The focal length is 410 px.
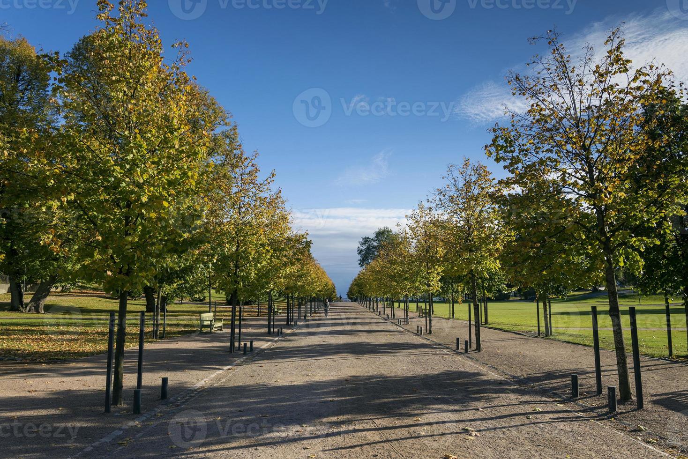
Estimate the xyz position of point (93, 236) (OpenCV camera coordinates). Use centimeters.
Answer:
(-531, 15, 877)

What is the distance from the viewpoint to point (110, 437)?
267 inches

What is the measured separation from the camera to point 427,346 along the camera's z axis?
19109mm

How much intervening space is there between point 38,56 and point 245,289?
11.4 metres

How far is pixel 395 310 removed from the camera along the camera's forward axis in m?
63.3

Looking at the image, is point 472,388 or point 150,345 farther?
point 150,345

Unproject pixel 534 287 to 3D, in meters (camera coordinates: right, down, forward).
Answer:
(9.04, 2.75, 19.61)

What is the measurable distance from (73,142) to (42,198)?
4.19 ft

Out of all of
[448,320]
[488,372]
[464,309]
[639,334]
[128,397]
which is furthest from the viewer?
[464,309]

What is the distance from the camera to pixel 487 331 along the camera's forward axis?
26.8 meters

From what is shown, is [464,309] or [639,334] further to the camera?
[464,309]

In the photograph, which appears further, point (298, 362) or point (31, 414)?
point (298, 362)

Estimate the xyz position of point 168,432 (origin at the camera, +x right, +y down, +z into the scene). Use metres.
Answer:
(-2.99, 3.46, 7.03)

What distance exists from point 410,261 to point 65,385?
2388cm

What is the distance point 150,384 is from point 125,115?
6776 mm

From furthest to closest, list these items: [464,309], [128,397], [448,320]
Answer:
[464,309]
[448,320]
[128,397]

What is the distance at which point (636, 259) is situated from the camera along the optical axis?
33.7ft

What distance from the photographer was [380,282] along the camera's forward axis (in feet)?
145

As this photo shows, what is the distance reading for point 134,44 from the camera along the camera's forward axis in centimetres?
991

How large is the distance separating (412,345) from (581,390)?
9780 millimetres

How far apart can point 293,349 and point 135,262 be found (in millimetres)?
11200

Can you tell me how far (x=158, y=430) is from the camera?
23.5 feet

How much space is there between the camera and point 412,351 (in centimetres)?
1748
